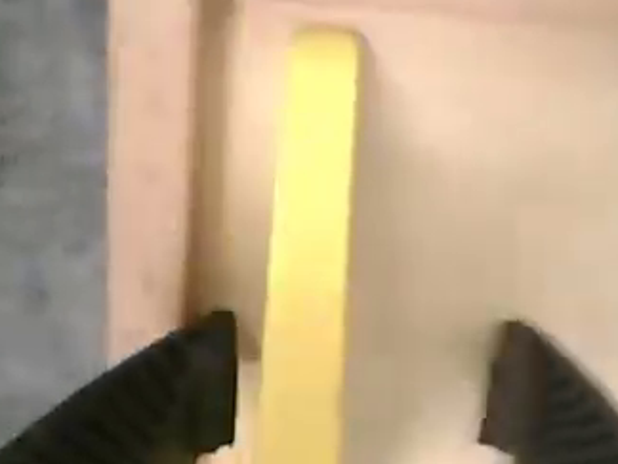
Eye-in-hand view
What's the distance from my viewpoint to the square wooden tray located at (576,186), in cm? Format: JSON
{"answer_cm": 12.7}
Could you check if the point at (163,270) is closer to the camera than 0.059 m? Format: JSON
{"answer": false}
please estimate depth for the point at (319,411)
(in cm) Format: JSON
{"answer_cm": 10.8}
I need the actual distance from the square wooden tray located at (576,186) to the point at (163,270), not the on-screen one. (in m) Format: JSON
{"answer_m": 0.062}
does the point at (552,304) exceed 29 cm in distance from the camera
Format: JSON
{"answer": false}
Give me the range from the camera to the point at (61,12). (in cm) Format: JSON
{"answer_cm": 12.4}
